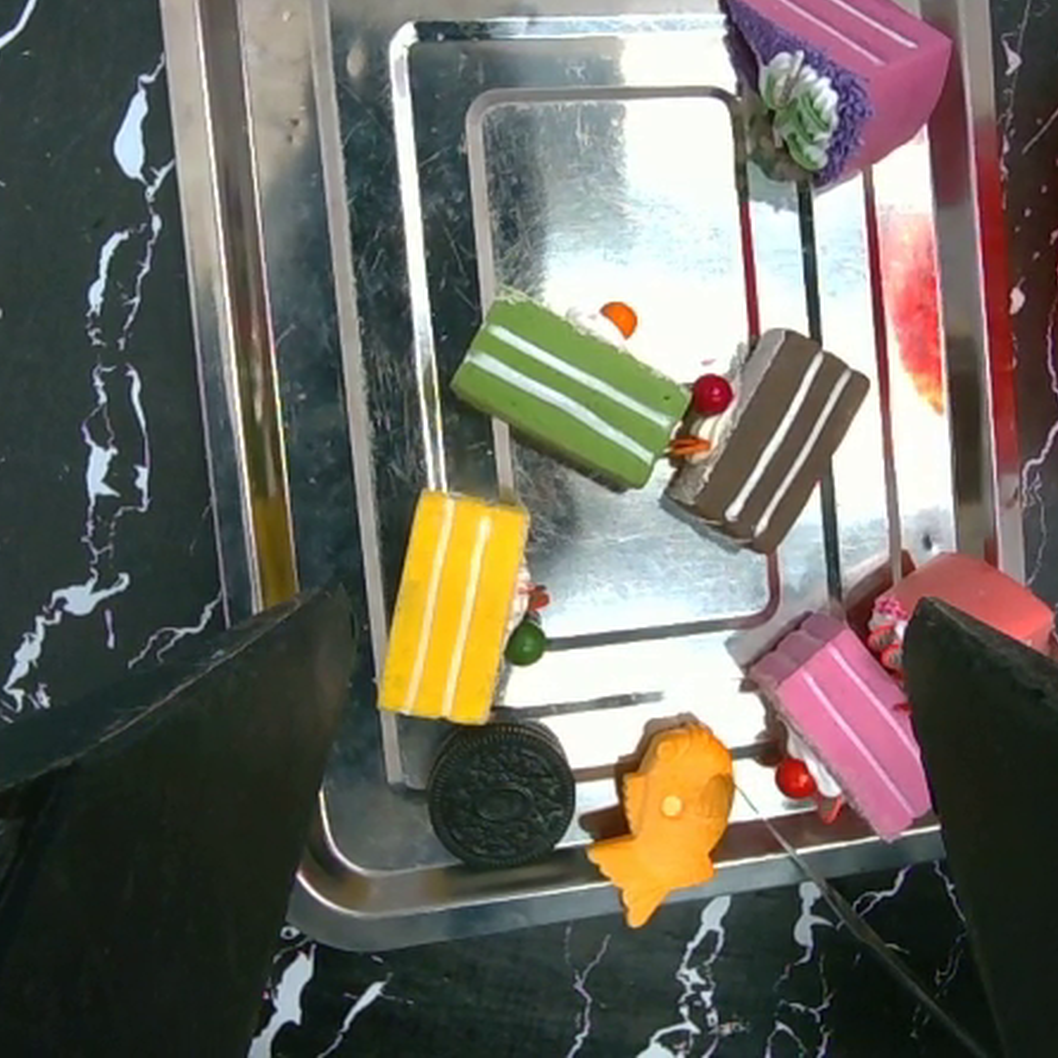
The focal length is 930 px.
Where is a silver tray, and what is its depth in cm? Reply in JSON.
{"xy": [431, 112], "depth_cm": 28.8}
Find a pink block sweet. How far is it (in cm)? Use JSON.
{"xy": [833, 695], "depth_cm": 28.5}
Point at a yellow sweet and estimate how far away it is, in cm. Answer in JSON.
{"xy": [464, 559], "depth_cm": 26.2}
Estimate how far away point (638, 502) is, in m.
0.303
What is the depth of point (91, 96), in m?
0.274
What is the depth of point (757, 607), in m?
0.311
